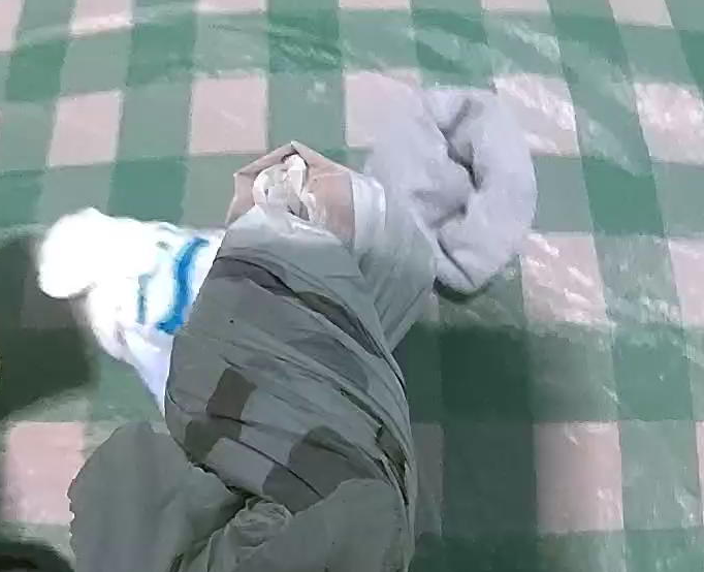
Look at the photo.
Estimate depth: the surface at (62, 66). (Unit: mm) Around 249 mm
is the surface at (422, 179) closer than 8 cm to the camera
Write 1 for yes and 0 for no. 0
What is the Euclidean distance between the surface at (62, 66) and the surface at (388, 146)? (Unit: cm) Around 15.9 cm
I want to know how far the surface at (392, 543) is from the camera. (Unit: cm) Around 8.9 cm
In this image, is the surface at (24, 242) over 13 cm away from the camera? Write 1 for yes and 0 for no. 1
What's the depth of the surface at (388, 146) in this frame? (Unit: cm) Around 19.0 cm
